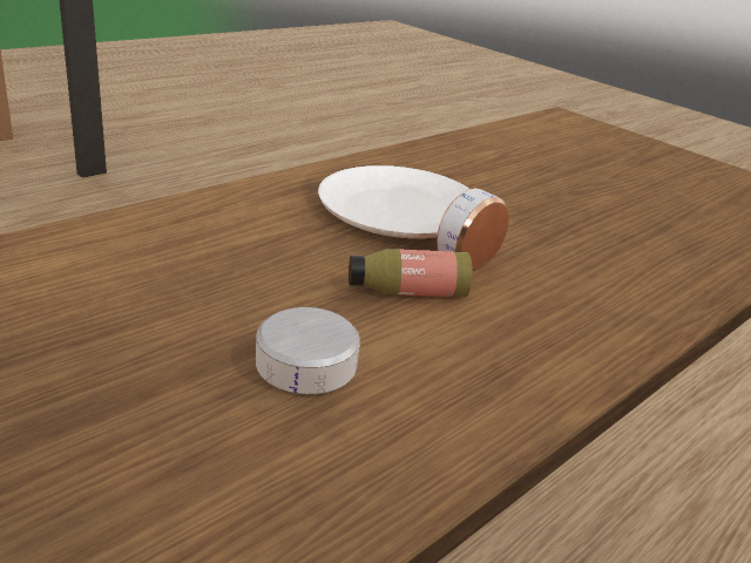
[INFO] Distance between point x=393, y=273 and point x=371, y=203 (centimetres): 23
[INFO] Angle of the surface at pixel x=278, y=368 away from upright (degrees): 0
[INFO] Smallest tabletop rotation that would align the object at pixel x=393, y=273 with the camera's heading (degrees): 81
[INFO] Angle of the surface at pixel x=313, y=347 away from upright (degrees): 90
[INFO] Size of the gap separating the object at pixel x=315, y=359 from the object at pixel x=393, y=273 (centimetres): 8
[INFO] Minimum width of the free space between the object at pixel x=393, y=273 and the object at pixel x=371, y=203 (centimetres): 7
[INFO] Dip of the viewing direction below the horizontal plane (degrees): 30
